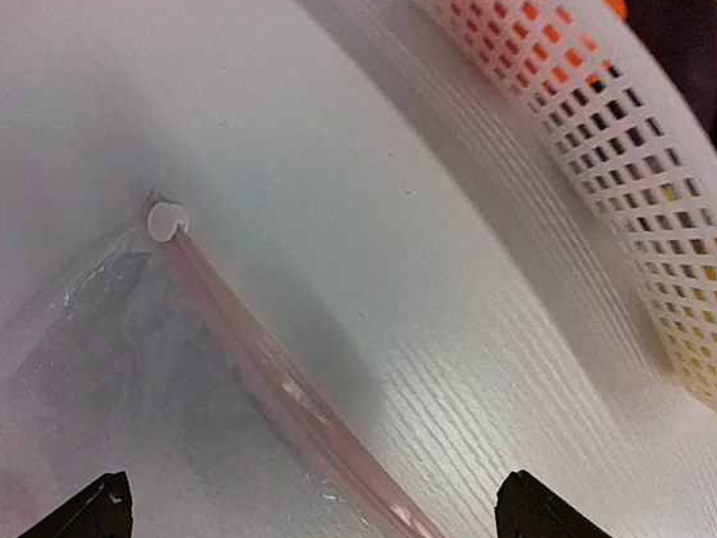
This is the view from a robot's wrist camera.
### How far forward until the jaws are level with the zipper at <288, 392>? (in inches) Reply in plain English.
Along the tool axis, the zipper at <288, 392> sits beyond the tool tip by 3.0 in.

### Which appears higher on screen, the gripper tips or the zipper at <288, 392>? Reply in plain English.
In the photo, the zipper at <288, 392> appears higher than the gripper tips.

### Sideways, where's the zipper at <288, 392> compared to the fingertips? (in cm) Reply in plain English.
The lateral move that lines the hand up with the zipper at <288, 392> is 1.1 cm to the left.

